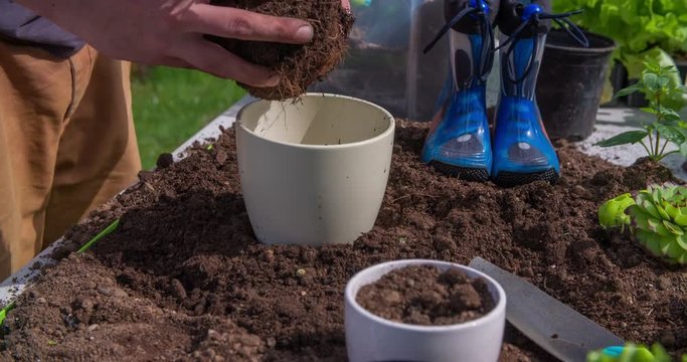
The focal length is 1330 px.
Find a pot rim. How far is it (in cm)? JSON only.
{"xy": [424, 328], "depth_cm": 95.8}
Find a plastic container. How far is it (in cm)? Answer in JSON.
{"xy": [313, 168], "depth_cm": 116.9}
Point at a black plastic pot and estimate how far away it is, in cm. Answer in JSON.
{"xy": [572, 83], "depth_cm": 158.6}
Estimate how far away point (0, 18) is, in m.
1.354
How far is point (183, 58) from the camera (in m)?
1.123
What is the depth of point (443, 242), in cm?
121.6
